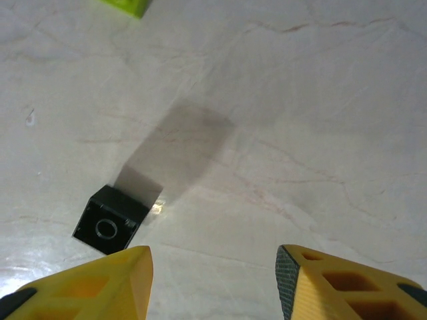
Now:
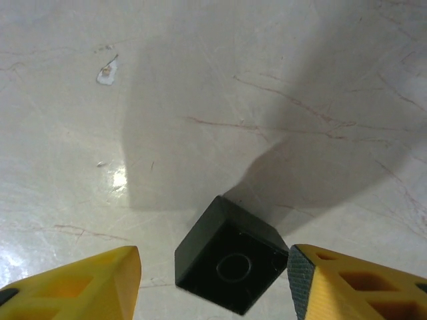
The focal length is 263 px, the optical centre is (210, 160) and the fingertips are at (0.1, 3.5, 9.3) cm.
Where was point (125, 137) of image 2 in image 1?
[45, 155]
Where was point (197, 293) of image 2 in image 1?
[86, 242]
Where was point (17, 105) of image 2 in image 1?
out of view
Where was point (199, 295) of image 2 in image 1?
[88, 243]
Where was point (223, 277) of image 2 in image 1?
[101, 236]
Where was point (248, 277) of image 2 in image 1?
[115, 236]
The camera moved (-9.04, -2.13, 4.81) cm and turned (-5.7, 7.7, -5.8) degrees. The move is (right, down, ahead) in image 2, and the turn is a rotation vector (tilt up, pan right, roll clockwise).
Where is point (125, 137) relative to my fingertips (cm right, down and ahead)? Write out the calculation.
Same point in image 1: (45, 155)
Lens distortion: small
Without the rotation = (45, 155) rotated by (5.7, -7.7, 5.8) degrees = (-8, 106)
Parallax in x = -8 - 125 = -133 px
Pixels from centre = -8 - 210 = -218 px
Depth = (focal length * move right - pixels from centre * move ahead) / parallax = (263 * (-9.04) - (-218) * 4.81) / (-133) = (-2377.52 - (-1048.58)) / (-133) = -1328.94 / (-133) = 10.0 cm
Right of the camera = (x - centre x) * depth / focal length = (125 - 210) * 10.0 / 263 = -3.2 cm
Down from the camera = (y - centre y) * depth / focal length = (137 - 160) * 10.0 / 263 = -0.9 cm
From the fingertips = (right, down, depth) - fingertips = (-3.2, -0.9, 10.0) - (0.1, 3.5, 9.3) = (-3.3, -4.4, 0.7) cm
Between the fingers? no
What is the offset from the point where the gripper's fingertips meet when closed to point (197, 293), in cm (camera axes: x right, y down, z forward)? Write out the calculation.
Same point in image 1: (86, 242)
Lens distortion: small
Without the rotation = (86, 242) rotated by (5.7, -7.7, 5.8) degrees = (36, 204)
Parallax in x = 36 - 197 = -161 px
Pixels from centre = 36 - 210 = -174 px
Depth = (focal length * move right - pixels from centre * move ahead) / parallax = (263 * (-9.04) - (-174) * 4.81) / (-161) = (-2377.52 - (-836.94)) / (-161) = -1540.58 / (-161) = 9.6 cm
Right of the camera = (x - centre x) * depth / focal length = (197 - 210) * 9.6 / 263 = -0.5 cm
Down from the camera = (y - centre y) * depth / focal length = (293 - 160) * 9.6 / 263 = 4.9 cm
From the fingertips = (right, down, depth) - fingertips = (-0.5, 4.9, 9.6) - (0.1, 3.5, 9.3) = (-0.6, 1.4, 0.3) cm
Between the fingers? maybe
